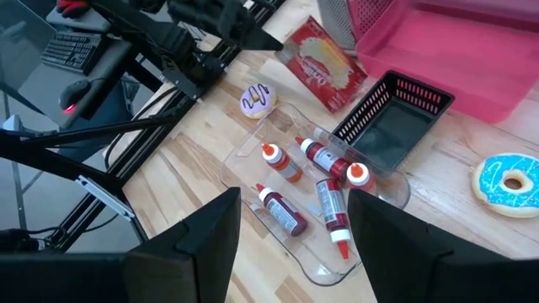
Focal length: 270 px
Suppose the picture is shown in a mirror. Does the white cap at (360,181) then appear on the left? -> yes
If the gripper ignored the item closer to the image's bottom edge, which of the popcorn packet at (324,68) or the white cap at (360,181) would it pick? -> the popcorn packet
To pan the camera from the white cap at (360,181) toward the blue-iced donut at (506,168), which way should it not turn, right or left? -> left
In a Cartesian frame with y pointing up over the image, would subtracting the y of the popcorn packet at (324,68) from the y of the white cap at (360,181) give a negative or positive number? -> negative
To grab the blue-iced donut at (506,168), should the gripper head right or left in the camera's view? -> right
